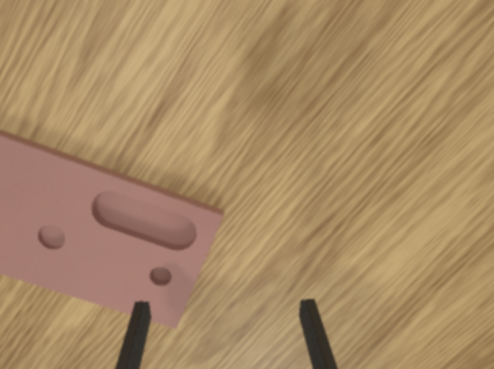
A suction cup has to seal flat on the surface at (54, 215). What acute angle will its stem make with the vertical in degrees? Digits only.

0

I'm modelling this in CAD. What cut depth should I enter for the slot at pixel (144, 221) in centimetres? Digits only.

0.7

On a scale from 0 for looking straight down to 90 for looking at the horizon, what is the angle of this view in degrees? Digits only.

17

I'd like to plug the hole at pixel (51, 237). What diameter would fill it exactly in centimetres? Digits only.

1.5

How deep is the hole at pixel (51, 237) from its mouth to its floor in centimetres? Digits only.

0.4

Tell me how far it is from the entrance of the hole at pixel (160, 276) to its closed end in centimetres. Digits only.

0.6

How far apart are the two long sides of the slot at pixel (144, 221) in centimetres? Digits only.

2.1

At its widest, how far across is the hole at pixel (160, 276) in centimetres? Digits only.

1.2

